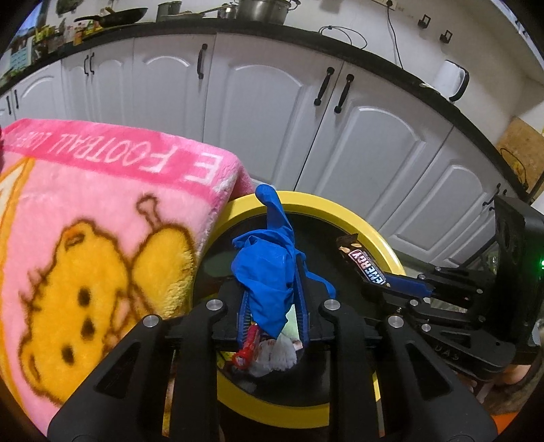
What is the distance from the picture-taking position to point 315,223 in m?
0.291

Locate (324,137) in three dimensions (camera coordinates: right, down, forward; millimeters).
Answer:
(164, -246, 610)

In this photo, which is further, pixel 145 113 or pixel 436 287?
pixel 145 113

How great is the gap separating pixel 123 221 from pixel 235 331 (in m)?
0.131

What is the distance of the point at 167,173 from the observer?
18.4 cm

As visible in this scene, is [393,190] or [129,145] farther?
[393,190]

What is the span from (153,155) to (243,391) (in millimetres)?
244

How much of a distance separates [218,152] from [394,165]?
59.6cm

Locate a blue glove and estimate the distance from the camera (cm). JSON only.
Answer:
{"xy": [269, 272], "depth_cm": 9.0}

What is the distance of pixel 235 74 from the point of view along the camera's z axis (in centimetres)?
53.2

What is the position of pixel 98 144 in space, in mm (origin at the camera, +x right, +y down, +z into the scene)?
(-225, -93, 189)

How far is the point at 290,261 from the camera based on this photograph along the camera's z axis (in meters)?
0.100

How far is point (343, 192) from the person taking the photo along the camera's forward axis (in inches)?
28.75

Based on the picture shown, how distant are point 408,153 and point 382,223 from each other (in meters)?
0.323

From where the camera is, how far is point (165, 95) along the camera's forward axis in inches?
24.61

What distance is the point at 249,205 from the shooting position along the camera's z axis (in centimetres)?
24.8

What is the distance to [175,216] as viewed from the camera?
0.154 metres

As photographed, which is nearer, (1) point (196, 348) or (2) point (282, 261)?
(1) point (196, 348)
